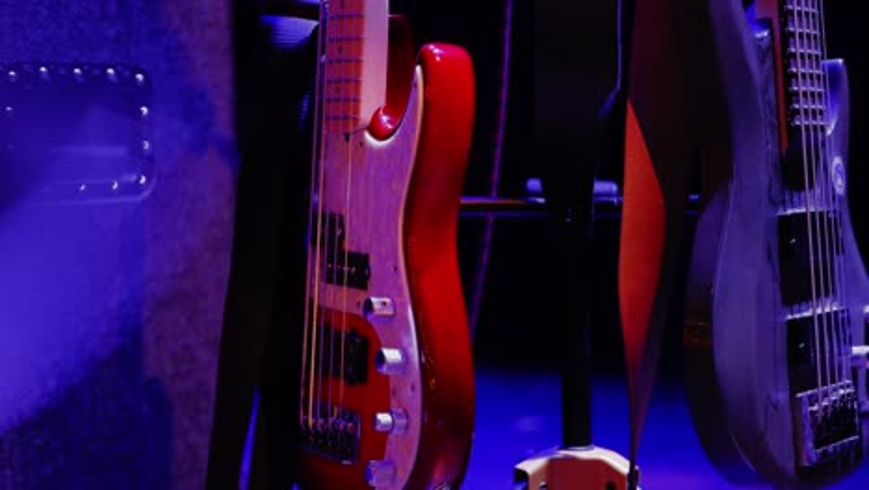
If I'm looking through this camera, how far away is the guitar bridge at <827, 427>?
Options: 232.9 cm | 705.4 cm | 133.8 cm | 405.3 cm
133.8 cm
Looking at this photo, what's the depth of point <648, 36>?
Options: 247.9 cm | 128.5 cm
128.5 cm
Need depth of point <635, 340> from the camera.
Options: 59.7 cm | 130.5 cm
130.5 cm
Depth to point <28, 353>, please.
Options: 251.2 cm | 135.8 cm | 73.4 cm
135.8 cm
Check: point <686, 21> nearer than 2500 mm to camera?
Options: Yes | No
Yes
